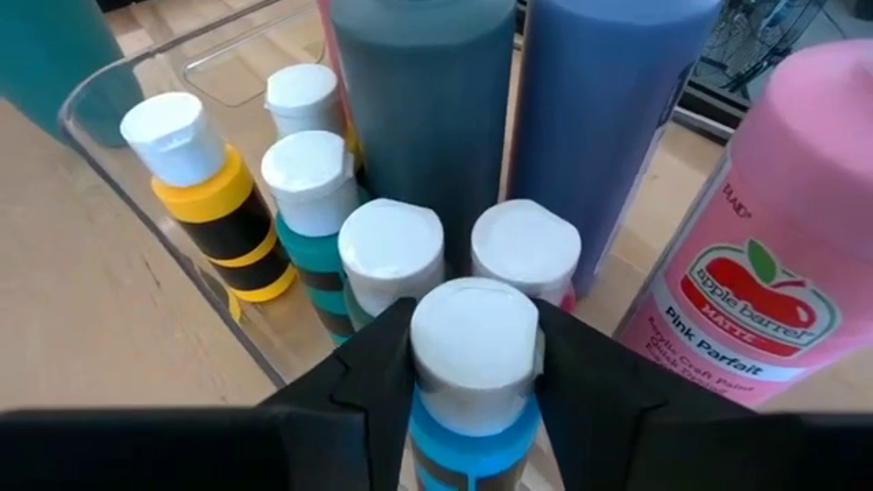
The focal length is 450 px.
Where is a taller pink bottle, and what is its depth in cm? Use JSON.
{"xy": [763, 261], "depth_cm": 9.3}
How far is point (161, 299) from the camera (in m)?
0.225
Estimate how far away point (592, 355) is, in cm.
7.5
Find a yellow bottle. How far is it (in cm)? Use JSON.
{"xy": [205, 191], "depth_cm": 16.1}
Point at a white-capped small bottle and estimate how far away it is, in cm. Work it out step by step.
Pixel: (392, 248)
Opposite edges: (344, 270), (443, 229)
Apparent size = √((443 − 344)² + (270 − 229)²) = 107 px
Real size ≈ 2.7 cm
Distance from the camera = focal length × real size ÷ apparent size = 450 × 2.7 ÷ 107 = 11.4 cm
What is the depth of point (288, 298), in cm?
22.2
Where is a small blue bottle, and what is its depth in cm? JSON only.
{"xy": [471, 409], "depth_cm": 9.0}
